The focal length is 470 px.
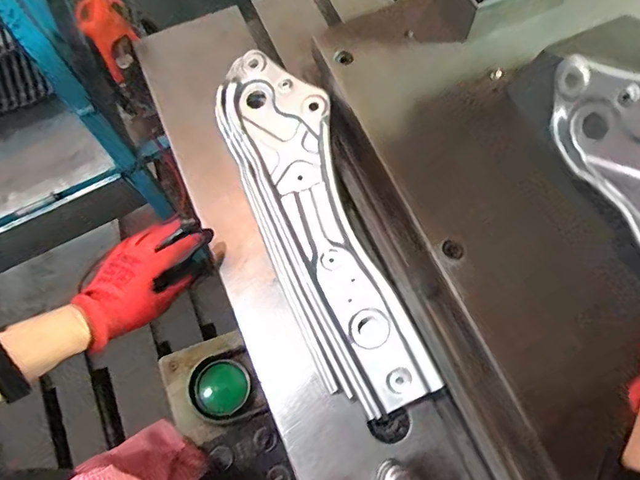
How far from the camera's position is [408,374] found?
0.472 meters

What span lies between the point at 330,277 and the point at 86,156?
2.268 feet

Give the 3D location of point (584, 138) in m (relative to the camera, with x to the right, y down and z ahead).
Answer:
(0.238, -0.091, 0.423)

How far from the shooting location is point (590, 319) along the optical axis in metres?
0.453

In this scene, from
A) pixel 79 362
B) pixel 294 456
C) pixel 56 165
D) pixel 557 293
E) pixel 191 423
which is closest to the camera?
pixel 557 293

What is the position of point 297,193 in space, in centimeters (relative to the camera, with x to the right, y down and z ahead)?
(-2.6, -5.3, 53.6)

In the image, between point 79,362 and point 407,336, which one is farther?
point 79,362

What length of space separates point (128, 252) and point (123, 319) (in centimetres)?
7.1

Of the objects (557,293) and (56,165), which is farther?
(56,165)

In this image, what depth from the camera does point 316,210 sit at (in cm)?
53.0

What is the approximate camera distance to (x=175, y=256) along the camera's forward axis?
51.0 centimetres

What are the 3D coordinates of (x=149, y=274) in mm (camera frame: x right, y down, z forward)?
(-175, 36, 484)

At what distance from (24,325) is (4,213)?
578mm

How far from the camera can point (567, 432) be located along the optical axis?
16.82 inches

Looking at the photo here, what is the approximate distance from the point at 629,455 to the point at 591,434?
133 mm

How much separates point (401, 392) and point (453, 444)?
0.442 ft

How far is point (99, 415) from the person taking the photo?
1463mm

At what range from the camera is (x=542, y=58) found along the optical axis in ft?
1.530

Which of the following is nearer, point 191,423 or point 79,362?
point 191,423

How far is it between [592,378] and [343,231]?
27.7 centimetres

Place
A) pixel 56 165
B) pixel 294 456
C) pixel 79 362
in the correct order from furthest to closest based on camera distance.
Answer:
1. pixel 79 362
2. pixel 56 165
3. pixel 294 456

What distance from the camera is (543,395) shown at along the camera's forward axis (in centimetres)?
45.1

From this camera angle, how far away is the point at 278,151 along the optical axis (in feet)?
1.789
